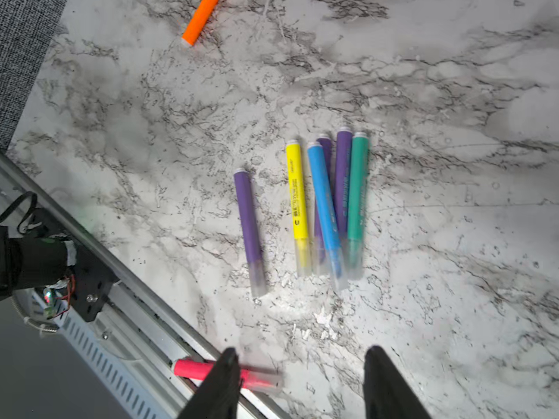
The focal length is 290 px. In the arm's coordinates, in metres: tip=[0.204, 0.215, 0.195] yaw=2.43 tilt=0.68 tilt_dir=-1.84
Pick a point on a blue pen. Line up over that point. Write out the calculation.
Blue pen: at (313, 149)
Where the gripper would land: (373, 289)
Gap right in the image ~ -0.049 m
Gap up in the image ~ 0.123 m
Image right, in the arm's axes = (cos(yaw), sin(yaw)) = (cos(2.43), sin(2.43)) = (-0.757, 0.653)
Image up, in the arm's axes = (-sin(yaw), cos(yaw)) = (-0.653, -0.757)
Move = gap right * image right + gap up * image up = -0.049 * (-0.757, 0.653) + 0.123 * (-0.653, -0.757) = (-0.043, -0.125) m
New position = tip + move = (0.204, 0.215) + (-0.043, -0.125) = (0.161, 0.090) m
Distance to move = sqrt((-0.043)**2 + (-0.125)**2) = 0.132 m
Lined up before moving (within 0.02 m)? 0.132 >= 0.02, so no
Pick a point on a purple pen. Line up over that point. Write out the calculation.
Purple pen: at (242, 178)
Where the gripper would land: (373, 289)
Gap right in the image ~ -0.140 m
Gap up in the image ~ 0.108 m
Image right, in the arm's axes = (cos(yaw), sin(yaw)) = (cos(2.43), sin(2.43)) = (-0.757, 0.653)
Image up, in the arm's axes = (-sin(yaw), cos(yaw)) = (-0.653, -0.757)
Move = gap right * image right + gap up * image up = -0.140 * (-0.757, 0.653) + 0.108 * (-0.653, -0.757) = (0.035, -0.173) m
New position = tip + move = (0.204, 0.215) + (0.035, -0.173) = (0.239, 0.042) m
Distance to move = sqrt(0.035**2 + (-0.173)**2) = 0.177 m
Lined up before moving (within 0.02 m)? 0.177 >= 0.02, so no
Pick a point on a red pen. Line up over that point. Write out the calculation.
Red pen: at (259, 381)
Where the gripper would land: (373, 289)
Gap right in the image ~ -0.118 m
Gap up in the image ~ -0.093 m
Image right, in the arm's axes = (cos(yaw), sin(yaw)) = (cos(2.43), sin(2.43)) = (-0.757, 0.653)
Image up, in the arm's axes = (-sin(yaw), cos(yaw)) = (-0.653, -0.757)
Move = gap right * image right + gap up * image up = -0.118 * (-0.757, 0.653) + (-0.093) * (-0.653, -0.757) = (0.150, -0.007) m
New position = tip + move = (0.204, 0.215) + (0.150, -0.007) = (0.354, 0.208) m
Distance to move = sqrt(0.150**2 + (-0.007)**2) = 0.150 m
Lined up before moving (within 0.02 m)? 0.150 >= 0.02, so no
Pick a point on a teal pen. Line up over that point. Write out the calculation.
Teal pen: at (359, 139)
Where the gripper would land: (373, 289)
Gap right in the image ~ -0.007 m
Gap up in the image ~ 0.134 m
Image right, in the arm's axes = (cos(yaw), sin(yaw)) = (cos(2.43), sin(2.43)) = (-0.757, 0.653)
Image up, in the arm's axes = (-sin(yaw), cos(yaw)) = (-0.653, -0.757)
Move = gap right * image right + gap up * image up = -0.007 * (-0.757, 0.653) + 0.134 * (-0.653, -0.757) = (-0.082, -0.106) m
New position = tip + move = (0.204, 0.215) + (-0.082, -0.106) = (0.122, 0.109) m
Distance to move = sqrt((-0.082)**2 + (-0.106)**2) = 0.134 m
Lined up before moving (within 0.02 m)? 0.134 >= 0.02, so no
